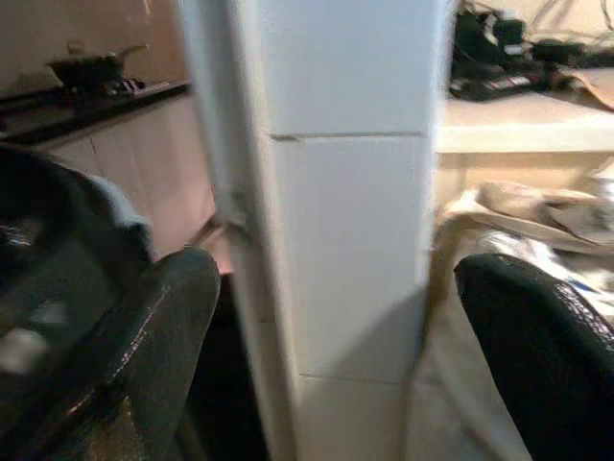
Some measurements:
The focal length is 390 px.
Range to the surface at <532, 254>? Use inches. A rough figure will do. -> 12 inches.
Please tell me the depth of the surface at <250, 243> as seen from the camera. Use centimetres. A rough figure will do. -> 36 centimetres.
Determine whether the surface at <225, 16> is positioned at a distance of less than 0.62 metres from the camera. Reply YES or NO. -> YES.
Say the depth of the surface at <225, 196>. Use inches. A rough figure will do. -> 13 inches.
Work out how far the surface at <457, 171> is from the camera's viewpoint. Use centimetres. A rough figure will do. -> 53 centimetres.
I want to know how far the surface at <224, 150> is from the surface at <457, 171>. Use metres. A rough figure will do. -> 0.34 metres.
